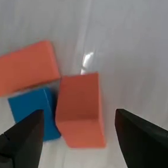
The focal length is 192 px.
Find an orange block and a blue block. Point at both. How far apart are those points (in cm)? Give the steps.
Orange block: at (80, 117), depth ≈ 11.6 cm
Blue block: at (31, 102), depth ≈ 13.0 cm
Offset across the image ≈ 3.3 cm
Depth offset = 13.0 − 11.6 = 1.4 cm
Total distance = √(offset across the image² + depth offset²) = √(3.3² + 1.4²) = 3.6 cm
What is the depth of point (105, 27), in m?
0.14
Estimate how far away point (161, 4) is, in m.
0.13
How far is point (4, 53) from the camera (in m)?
0.16
